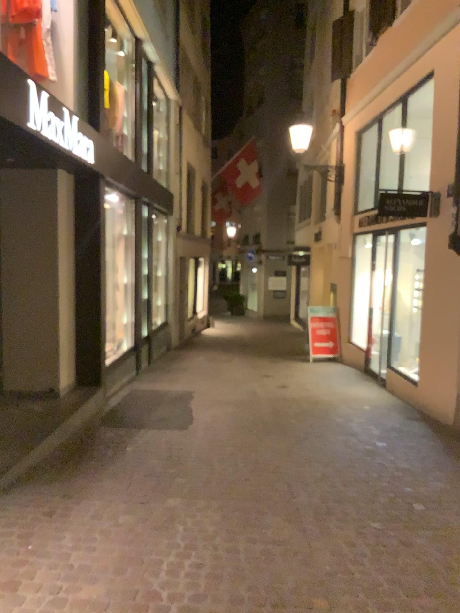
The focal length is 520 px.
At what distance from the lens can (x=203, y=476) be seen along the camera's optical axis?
4188mm

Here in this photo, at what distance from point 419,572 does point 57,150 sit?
4.37 metres

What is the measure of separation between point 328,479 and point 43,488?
2.21 metres

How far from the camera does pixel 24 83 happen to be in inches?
148

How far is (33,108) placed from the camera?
4.13 meters

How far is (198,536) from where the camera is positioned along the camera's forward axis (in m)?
3.19

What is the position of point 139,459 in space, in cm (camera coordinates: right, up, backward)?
(-78, -139, -450)

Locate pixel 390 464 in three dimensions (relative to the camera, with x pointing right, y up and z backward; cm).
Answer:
(142, -145, -454)

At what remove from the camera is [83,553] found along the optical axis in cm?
293

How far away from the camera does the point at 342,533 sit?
130 inches

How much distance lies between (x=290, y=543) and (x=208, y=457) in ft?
5.24

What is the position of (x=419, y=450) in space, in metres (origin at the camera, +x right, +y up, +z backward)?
(1.82, -1.44, -4.93)

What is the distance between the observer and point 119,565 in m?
2.84

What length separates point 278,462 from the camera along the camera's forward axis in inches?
180

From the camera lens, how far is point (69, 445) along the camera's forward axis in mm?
4719
